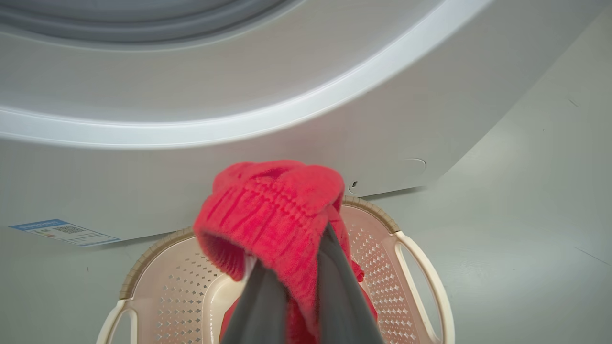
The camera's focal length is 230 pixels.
<question>Identify whichever of the point at (x=201, y=45) and the point at (x=470, y=296) lies farther from the camera.</question>
<answer>The point at (x=470, y=296).</answer>
<question>I want to know how far the point at (x=515, y=39) is from the point at (x=470, y=296). I need it in cm.</question>
<answer>39.3 cm.</answer>
<question>How far would I have to move to get from the point at (x=125, y=40) to the point at (x=534, y=313) in a straight line? I need it in cm.</question>
<answer>63.6 cm.</answer>
<question>What is the depth value of the point at (x=125, y=40)? I need it in cm.</question>
<answer>12.6 cm.</answer>
